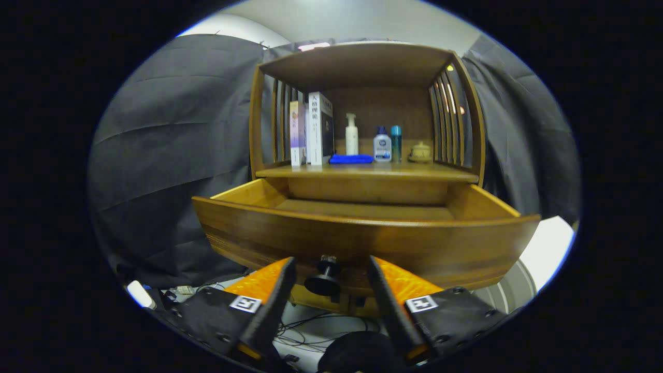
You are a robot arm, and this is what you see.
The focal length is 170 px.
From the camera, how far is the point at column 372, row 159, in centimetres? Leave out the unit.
50.4
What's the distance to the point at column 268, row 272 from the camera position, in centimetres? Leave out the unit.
11.2
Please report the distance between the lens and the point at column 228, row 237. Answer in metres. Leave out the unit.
0.223
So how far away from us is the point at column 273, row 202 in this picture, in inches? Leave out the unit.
17.9
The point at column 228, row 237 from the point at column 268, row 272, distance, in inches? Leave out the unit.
6.4
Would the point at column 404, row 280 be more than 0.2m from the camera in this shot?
No.
